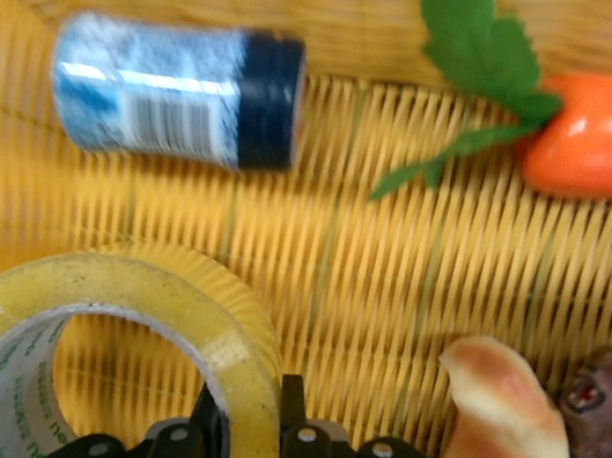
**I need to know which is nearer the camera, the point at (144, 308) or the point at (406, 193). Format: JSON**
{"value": "point at (144, 308)"}

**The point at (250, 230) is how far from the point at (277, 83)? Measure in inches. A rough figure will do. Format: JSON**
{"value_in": 3}

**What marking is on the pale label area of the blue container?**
A black and white barcode

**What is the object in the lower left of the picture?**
It is a roll of yellowish tape.

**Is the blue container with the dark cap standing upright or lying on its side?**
It is lying on its side.

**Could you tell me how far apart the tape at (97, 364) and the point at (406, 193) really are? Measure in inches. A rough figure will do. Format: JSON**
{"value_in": 6}

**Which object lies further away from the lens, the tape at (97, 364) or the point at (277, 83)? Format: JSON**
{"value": "tape at (97, 364)"}

